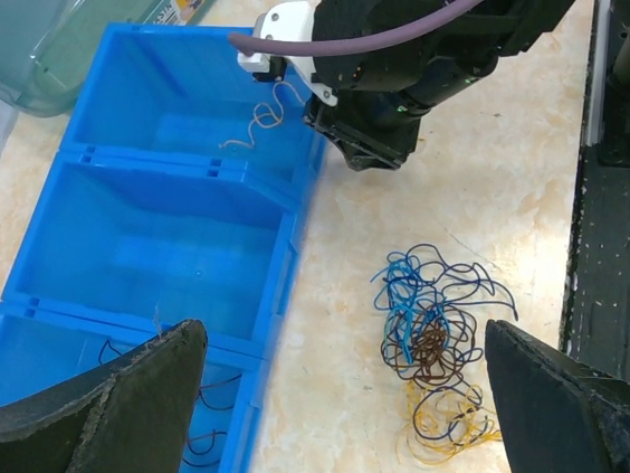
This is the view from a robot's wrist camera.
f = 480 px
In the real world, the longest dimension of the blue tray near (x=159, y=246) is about 251 millimeters.
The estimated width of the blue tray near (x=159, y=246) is 150 millimeters.
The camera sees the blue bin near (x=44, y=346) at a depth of 472 millimeters.
